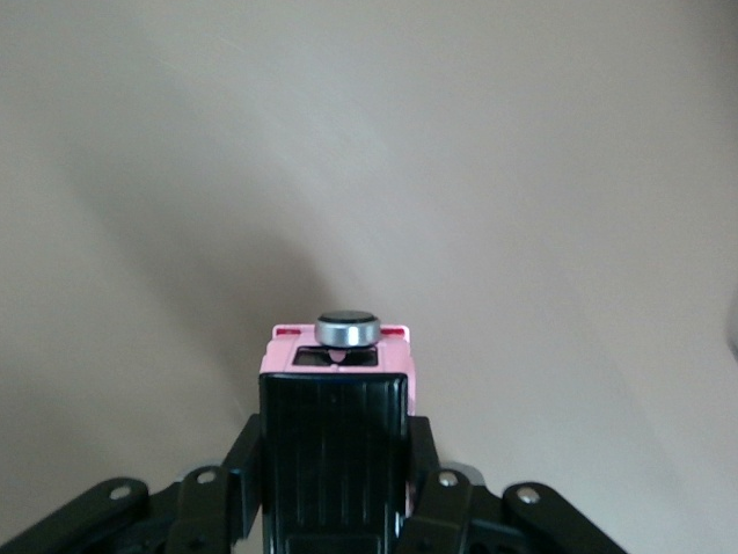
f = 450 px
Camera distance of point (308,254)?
About 29.8cm from the camera.
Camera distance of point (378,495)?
About 13.6cm from the camera.
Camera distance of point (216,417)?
About 30.7cm from the camera.
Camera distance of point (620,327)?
About 34.0cm from the camera.
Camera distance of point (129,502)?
About 10.5cm from the camera.
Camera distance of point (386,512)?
About 13.6cm from the camera.
